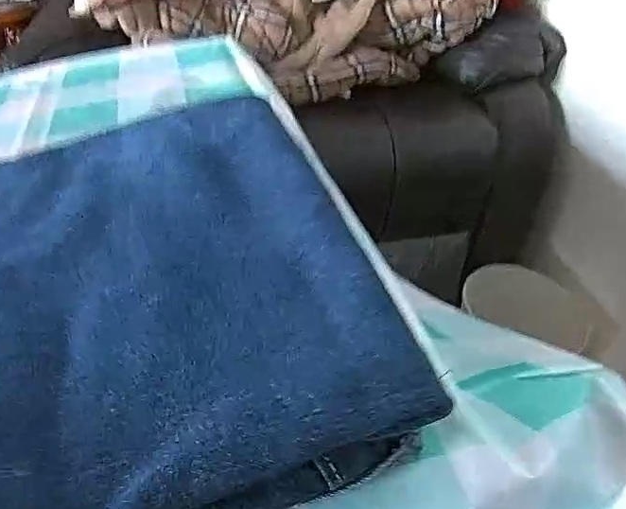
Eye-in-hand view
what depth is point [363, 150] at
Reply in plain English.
From the viewpoint of this photo, point [363, 150] is 0.839 meters away.
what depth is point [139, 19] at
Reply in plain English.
From the viewpoint of this photo, point [139, 19] is 0.745 meters away.
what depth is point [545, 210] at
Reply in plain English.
From the viewpoint of this photo, point [545, 210] is 1.065 meters away.
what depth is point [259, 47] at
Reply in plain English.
From the viewpoint of this photo, point [259, 47] is 0.812 meters away.
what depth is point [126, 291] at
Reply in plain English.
From the viewpoint of this photo, point [126, 291] is 0.222 meters away.
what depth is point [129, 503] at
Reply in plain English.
From the viewpoint of this photo, point [129, 503] is 0.147 meters away.
